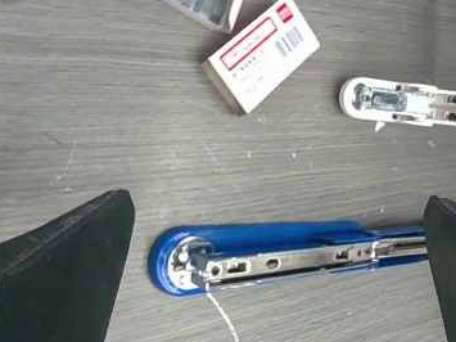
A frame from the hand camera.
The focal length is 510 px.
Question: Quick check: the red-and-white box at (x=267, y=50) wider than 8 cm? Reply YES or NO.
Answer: NO.

